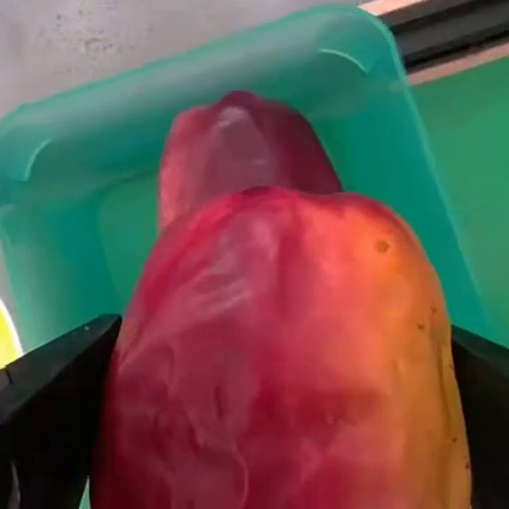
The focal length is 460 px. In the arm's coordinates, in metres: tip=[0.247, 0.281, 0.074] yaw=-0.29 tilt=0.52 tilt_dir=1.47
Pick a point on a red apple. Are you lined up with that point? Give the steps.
Red apple: pixel (283, 352)
Spot straight below the gripper: (255, 339)
Gap right in the picture ≈ 0.005 m
Gap up in the picture ≈ -0.002 m
Picture right, in the arm's axes = (cos(yaw), sin(yaw)) = (cos(-0.29), sin(-0.29)) = (0.958, -0.286)
Picture up, in the arm's axes = (-sin(yaw), cos(yaw)) = (0.286, 0.958)
Move = gap right × picture right + gap up × picture up = 0.005 × (0.958, -0.286) + (-0.002) × (0.286, 0.958) = (0.004, -0.003) m
New position = tip + move = (0.247, 0.281) + (0.004, -0.003) = (0.251, 0.278) m
Length of the move = √(0.004² + (-0.003)²) = 0.005 m
Lined up (within 0.02 m)? 0.005 < 0.02, so yes
